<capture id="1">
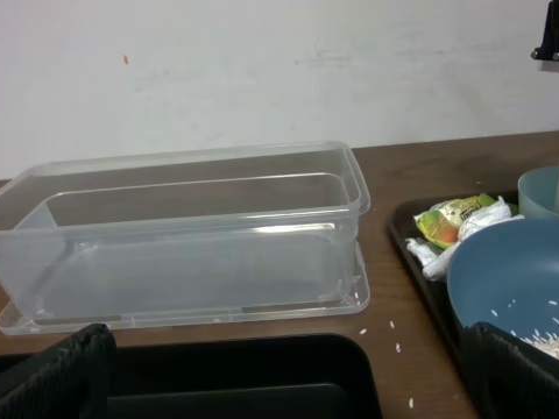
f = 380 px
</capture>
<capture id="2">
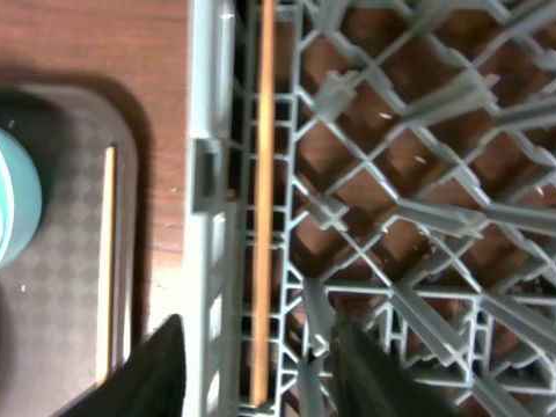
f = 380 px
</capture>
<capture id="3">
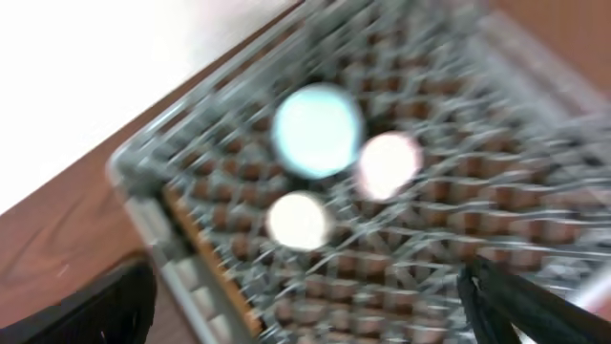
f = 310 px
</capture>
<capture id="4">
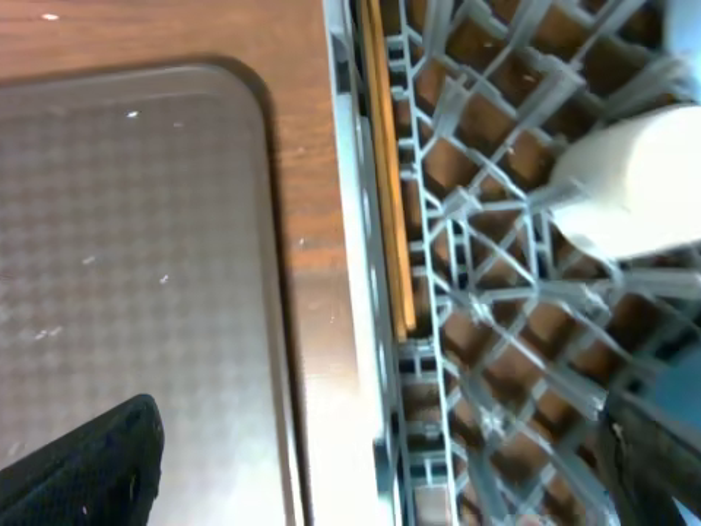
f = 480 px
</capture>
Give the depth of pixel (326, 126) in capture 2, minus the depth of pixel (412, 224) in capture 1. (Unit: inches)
-6.4 inches

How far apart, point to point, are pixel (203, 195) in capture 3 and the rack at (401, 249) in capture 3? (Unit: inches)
about 11.5 inches

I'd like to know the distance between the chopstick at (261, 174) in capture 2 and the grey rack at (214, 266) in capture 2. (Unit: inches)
about 2.8 inches

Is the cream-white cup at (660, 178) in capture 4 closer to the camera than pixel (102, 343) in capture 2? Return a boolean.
true

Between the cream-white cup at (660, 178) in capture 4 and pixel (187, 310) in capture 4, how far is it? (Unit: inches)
about 11.3 inches

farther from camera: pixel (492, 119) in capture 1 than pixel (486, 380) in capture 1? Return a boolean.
true

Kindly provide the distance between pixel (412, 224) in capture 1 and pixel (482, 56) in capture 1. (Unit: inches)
about 12.8 inches

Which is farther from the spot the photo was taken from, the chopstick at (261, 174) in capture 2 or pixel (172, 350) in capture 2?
the chopstick at (261, 174) in capture 2

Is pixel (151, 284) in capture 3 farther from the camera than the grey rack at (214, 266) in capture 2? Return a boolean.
false

